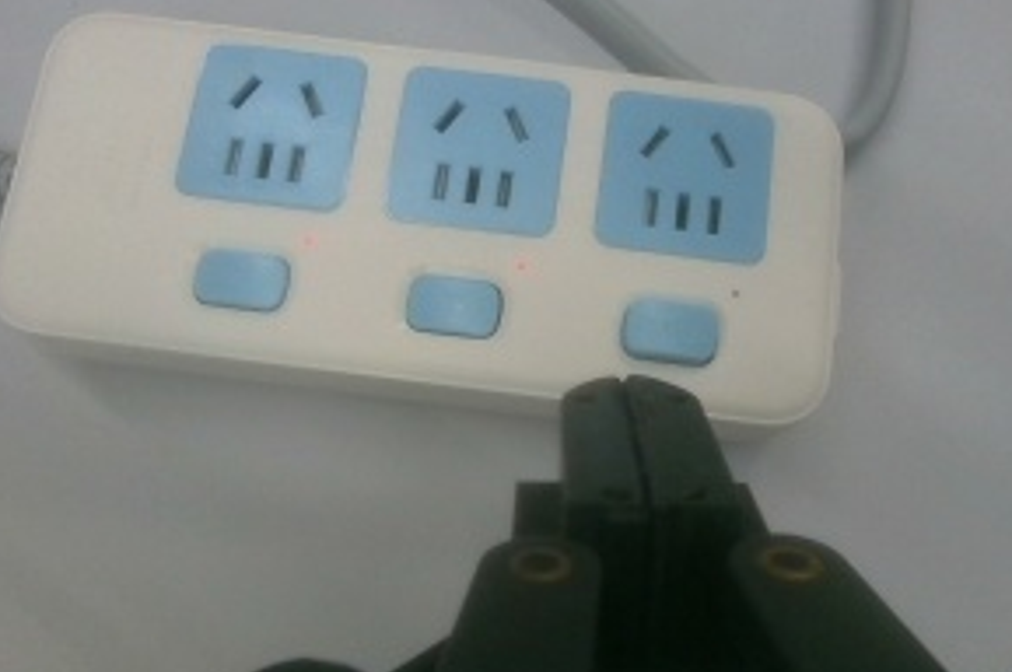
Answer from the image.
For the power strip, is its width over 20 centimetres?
Nope.

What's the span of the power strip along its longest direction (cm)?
~16.6 centimetres.

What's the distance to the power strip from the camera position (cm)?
~15.3 centimetres.

